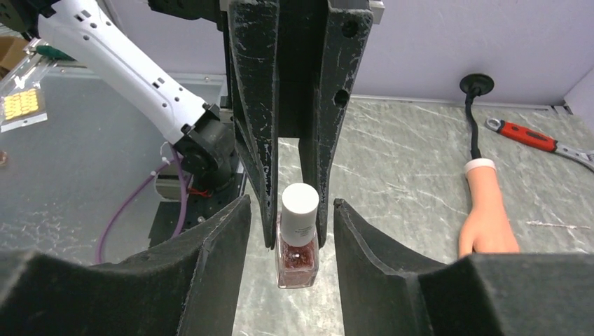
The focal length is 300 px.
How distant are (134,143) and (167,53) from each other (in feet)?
0.763

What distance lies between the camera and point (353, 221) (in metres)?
0.108

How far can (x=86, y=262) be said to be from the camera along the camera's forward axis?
0.442 m

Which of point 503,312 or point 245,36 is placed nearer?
point 503,312

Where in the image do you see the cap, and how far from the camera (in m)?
(299, 208), 0.126 m

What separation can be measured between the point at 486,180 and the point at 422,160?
115 millimetres

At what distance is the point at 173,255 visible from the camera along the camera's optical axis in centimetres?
7.6

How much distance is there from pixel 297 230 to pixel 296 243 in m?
0.012

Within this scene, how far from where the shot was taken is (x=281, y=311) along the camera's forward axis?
1.364ft

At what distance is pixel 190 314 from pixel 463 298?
0.209ft

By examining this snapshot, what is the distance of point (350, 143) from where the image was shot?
1.977 feet

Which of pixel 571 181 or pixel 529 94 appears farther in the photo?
pixel 529 94

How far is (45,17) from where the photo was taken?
33.1cm

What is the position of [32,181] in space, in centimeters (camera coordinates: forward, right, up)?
(52.5, -47.2, -2.6)

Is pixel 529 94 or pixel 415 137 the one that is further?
pixel 529 94

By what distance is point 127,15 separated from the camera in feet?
2.002

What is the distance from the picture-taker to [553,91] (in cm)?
71.0

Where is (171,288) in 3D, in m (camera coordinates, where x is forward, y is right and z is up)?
(0.063, -0.027, -0.026)
